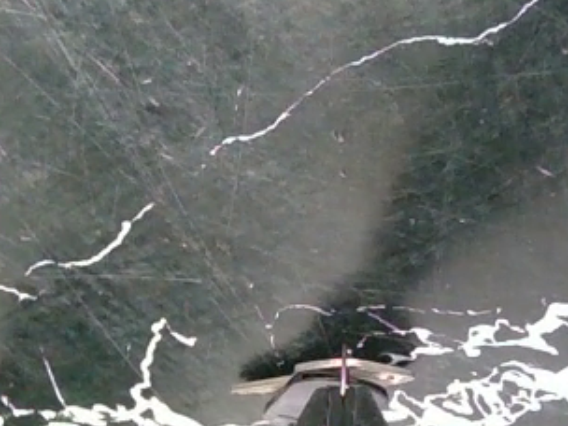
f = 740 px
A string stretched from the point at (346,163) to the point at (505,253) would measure 33 millimeters.
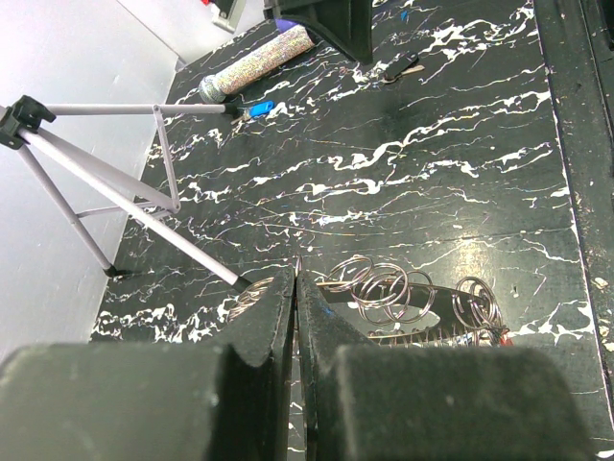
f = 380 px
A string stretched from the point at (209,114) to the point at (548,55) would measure 541 millimeters.
